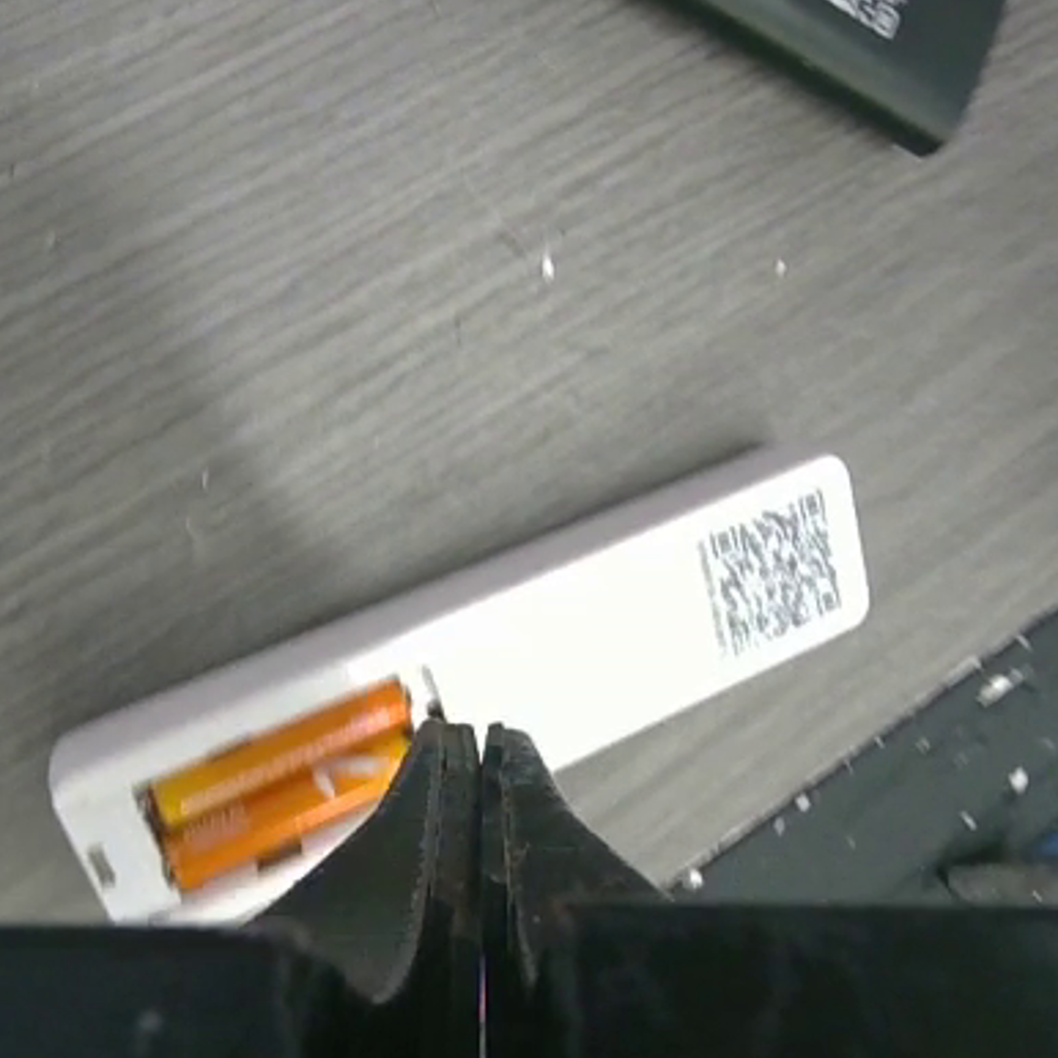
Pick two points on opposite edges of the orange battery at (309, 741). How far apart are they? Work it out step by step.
Physical size ≈ 4.3 cm
Opposite edges: (154, 810), (407, 698)
Size in pixels = √((407 − 154)² + (810 − 698)²) = 277 px
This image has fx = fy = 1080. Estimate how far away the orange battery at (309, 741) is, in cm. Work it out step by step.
Distance from the camera = focal length × physical size / size in pixels = 1080 × 4.3 / 277 = 16.8 cm
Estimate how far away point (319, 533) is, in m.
0.18
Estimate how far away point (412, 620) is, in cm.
18.1
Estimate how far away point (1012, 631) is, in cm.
25.6
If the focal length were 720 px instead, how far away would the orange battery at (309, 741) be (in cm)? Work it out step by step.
Distance from the camera = focal length × physical size / size in pixels = 720 × 4.3 / 277 = 11.2 cm
